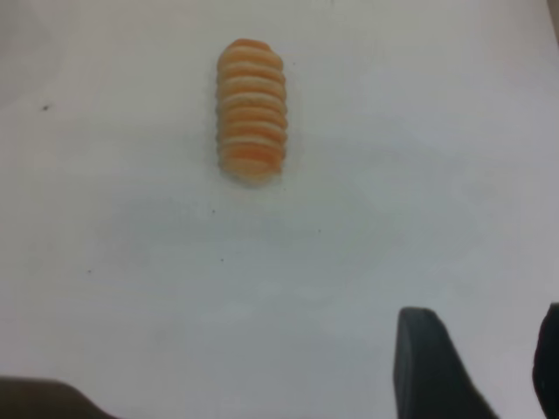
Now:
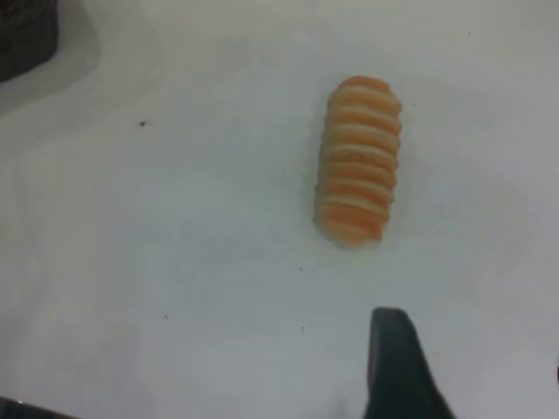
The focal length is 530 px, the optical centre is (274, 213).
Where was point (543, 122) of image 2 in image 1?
[405, 63]
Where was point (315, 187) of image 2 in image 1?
[217, 137]
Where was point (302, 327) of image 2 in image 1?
[223, 260]
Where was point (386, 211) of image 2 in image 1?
[282, 148]
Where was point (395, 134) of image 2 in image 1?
[280, 83]
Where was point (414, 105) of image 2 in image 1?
[294, 62]
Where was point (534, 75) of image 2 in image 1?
[391, 27]
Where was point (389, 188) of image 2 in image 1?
[281, 128]
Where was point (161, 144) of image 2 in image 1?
[65, 122]
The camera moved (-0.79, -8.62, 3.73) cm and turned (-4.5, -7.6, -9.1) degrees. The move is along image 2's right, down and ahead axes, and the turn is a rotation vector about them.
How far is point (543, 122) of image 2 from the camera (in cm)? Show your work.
Match in image 1: (405, 63)
Lens distortion: small
Corrected for the turn = (405, 63) rotated by (4.5, 7.6, 9.1) degrees = (514, 39)
Disparity in y = 39 - 122 = -83 px
Pixels from centre = 39 - 213 = -174 px
Depth = (focal length * move down - pixels from centre * move ahead) / disparity = (530 * (-8.62) - (-174) * 3.73) / (-83) = (-4568.6 - (-649.02)) / (-83) = -3919.58 / (-83) = 47.2 cm
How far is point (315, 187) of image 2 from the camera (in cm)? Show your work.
Match in image 1: (217, 137)
Lens distortion: small
Corrected for the turn = (217, 137) rotated by (4.5, 7.6, 9.1) degrees = (303, 92)
Disparity in y = 92 - 187 = -95 px
Pixels from centre = 92 - 213 = -121 px
Depth = (focal length * move down - pixels from centre * move ahead) / disparity = (530 * (-8.62) - (-121) * 3.73) / (-95) = (-4568.6 - (-451.33)) / (-95) = -4117.27 / (-95) = 43.3 cm
